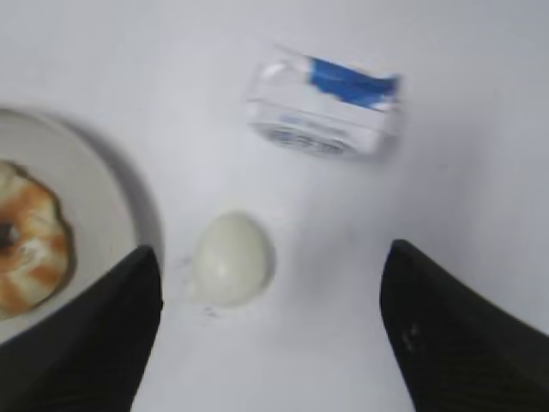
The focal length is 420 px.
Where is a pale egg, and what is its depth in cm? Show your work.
Position in the image: (231, 257)
Endpoints: (222, 307), (245, 215)
Size in the image = sqrt((245 - 222)**2 + (307 - 215)**2) = 95 px
Physical size ~ 6.0 cm
Depth = focal length * physical size / size in the image = 420 * 6.0 / 95 = 26.5 cm
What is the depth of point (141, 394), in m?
0.31
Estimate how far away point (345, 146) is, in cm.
18.4
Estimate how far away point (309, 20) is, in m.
0.27
